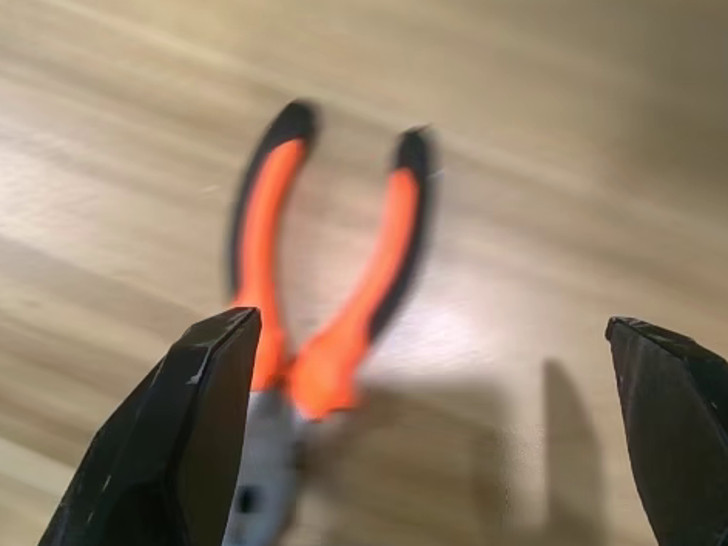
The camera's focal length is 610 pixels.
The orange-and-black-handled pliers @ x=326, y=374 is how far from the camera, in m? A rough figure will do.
0.17 m
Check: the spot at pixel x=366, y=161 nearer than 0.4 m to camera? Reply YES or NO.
YES
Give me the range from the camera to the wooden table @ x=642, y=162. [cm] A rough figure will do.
19 cm
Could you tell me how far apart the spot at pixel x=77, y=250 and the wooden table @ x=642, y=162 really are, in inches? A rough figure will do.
7 in
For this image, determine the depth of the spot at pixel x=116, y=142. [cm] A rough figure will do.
21 cm
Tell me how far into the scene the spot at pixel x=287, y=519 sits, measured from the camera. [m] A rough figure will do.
0.18 m
